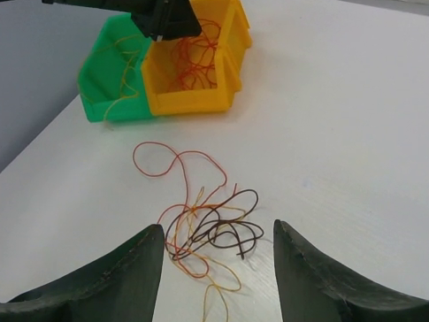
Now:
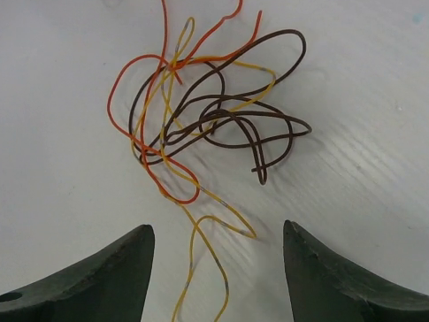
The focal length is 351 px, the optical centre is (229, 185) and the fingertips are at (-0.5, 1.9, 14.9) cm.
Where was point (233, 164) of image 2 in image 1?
[226, 255]
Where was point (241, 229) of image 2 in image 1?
[233, 289]
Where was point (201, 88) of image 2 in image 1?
[207, 219]
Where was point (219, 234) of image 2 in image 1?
[220, 294]
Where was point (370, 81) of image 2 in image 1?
[288, 212]
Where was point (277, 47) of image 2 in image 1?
[244, 198]
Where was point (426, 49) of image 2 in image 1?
[311, 197]
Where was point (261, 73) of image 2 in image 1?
[237, 211]
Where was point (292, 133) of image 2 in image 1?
[255, 237]
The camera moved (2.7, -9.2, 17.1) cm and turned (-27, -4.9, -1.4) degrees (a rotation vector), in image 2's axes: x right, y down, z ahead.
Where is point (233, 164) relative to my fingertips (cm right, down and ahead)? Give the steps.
In image 1: (226, 255)
Lens distortion: small
With the camera's turn undone = (226, 255) rotated by (27, 4.9, 1.4) degrees = (257, 86)
Parallax in y = 86 - 164 = -78 px
Pixels from centre = 86 - 185 = -99 px
Depth = (focal length · move down - pixels from centre · move ahead) / parallax = (351 · (-9.2) - (-99) · 17.1) / (-78) = (-3229.2 - (-1692.9)) / (-78) = -1536.3 / (-78) = 19.7 cm
Right of the camera = (x - centre x) · depth / focal length = (233 - 229) · 19.7 / 351 = 0.2 cm
Down from the camera = (y - centre y) · depth / focal length = (164 - 185) · 19.7 / 351 = -1.2 cm
Offset = (right, down, depth) - fingertips = (0.2, -1.2, 19.7) - (-0.5, 1.9, 14.9) = (0.7, -3.1, 4.8) cm
Between the fingers? no
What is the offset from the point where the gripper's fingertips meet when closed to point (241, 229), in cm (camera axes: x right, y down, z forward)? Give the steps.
In image 1: (233, 289)
Lens distortion: small
With the camera's turn undone = (233, 289) rotated by (27, 4.9, 1.4) degrees = (263, 120)
Parallax in y = 120 - 229 = -109 px
Pixels from centre = 120 - 185 = -65 px
Depth = (focal length · move down - pixels from centre · move ahead) / parallax = (351 · (-9.2) - (-65) · 17.1) / (-109) = (-3229.2 - (-1111.5)) / (-109) = -2117.7 / (-109) = 19.4 cm
Right of the camera = (x - centre x) · depth / focal length = (241 - 229) · 19.4 / 351 = 0.7 cm
Down from the camera = (y - centre y) · depth / focal length = (229 - 185) · 19.4 / 351 = 2.4 cm
Offset = (right, down, depth) - fingertips = (0.7, 2.4, 19.4) - (-0.5, 1.9, 14.9) = (1.2, 0.5, 4.5) cm
Between the fingers? no
